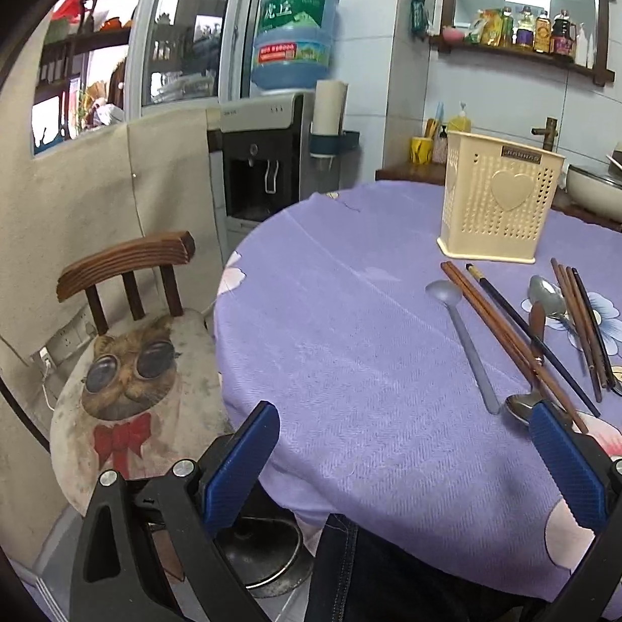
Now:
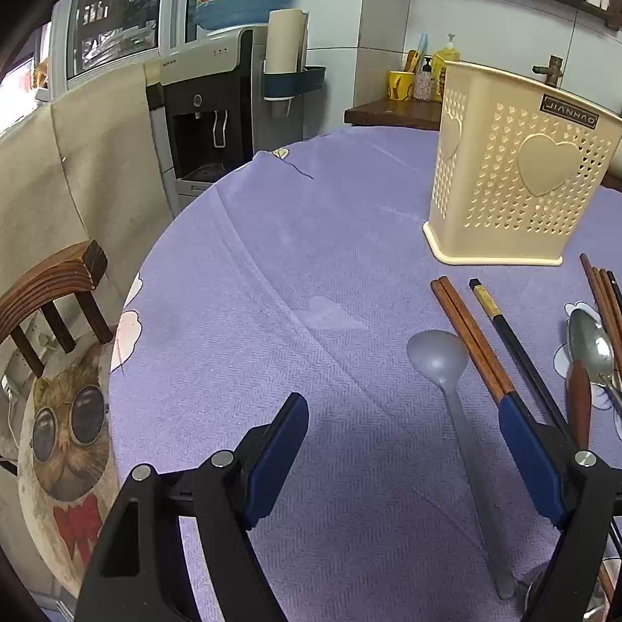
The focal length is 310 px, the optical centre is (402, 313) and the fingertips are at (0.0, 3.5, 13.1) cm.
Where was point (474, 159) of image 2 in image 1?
[464, 188]
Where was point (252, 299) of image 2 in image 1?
[327, 264]
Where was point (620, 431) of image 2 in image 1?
[573, 342]
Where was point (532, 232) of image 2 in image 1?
[508, 237]
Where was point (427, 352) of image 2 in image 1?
[437, 289]
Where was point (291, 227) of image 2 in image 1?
[348, 236]
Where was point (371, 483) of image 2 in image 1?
[403, 340]
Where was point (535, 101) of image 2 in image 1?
[498, 150]
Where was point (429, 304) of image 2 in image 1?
[439, 272]
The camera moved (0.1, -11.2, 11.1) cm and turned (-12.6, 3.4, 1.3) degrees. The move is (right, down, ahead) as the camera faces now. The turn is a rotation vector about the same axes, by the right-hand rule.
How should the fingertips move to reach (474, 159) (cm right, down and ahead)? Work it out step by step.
In image 1: (464, 188)
Lens distortion: large, but it mostly cancels out here
Without the rotation = (464, 188) rotated by (12.6, -3.4, -1.3) degrees = (448, 100)
Shift in y = 100 - 159 = -59 px
Pixels from centre = 100 - 313 = -213 px
Depth = (focal length * move down - pixels from centre * move ahead) / shift = (310 * (-11.2) - (-213) * 11.1) / (-59) = (-3472 - (-2364.3)) / (-59) = -1107.7 / (-59) = 18.8 cm
Right of the camera ~ 4.9 cm
Down from the camera ~ -10.5 cm
From the fingertips = (right, down, depth) - fingertips = (4.9, -10.5, 18.8) - (0.0, 3.5, 13.1) = (4.9, -14.0, 5.7) cm
Between the fingers? no
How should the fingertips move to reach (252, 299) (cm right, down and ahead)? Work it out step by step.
In image 1: (327, 264)
Lens distortion: large, but it mostly cancels out here
Without the rotation = (327, 264) rotated by (12.6, -3.4, -1.3) degrees = (300, 191)
Shift in y = 191 - 299 = -108 px
Pixels from centre = 191 - 313 = -122 px
Depth = (focal length * move down - pixels from centre * move ahead) / shift = (310 * (-11.2) - (-122) * 11.1) / (-108) = (-3472 - (-1354.2)) / (-108) = -2117.8 / (-108) = 19.6 cm
Right of the camera ~ -10.3 cm
Down from the camera ~ -1.0 cm
From the fingertips = (right, down, depth) - fingertips = (-10.3, -1.0, 19.6) - (0.0, 3.5, 13.1) = (-10.3, -4.5, 6.5) cm
Between the fingers? no
